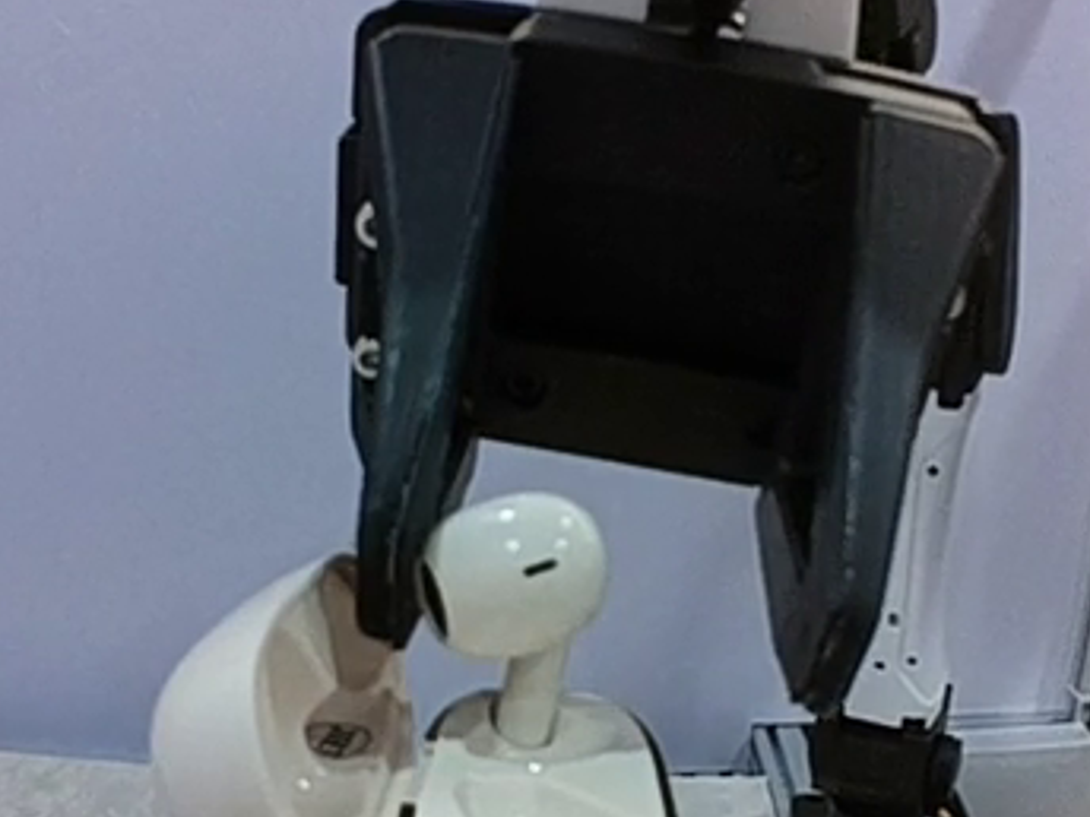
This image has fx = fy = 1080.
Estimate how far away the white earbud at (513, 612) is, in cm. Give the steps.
Actual size ≈ 1.5 cm
Opposite edges: (423, 579), (575, 635)
Size in pixels = √((575 − 423)² + (635 − 579)²) = 162 px
Distance = focal length × actual size / size in pixels = 1080 × 1.5 / 162 = 10.0 cm
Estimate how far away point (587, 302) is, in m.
0.16
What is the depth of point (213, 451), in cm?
80.9
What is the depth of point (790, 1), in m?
0.14
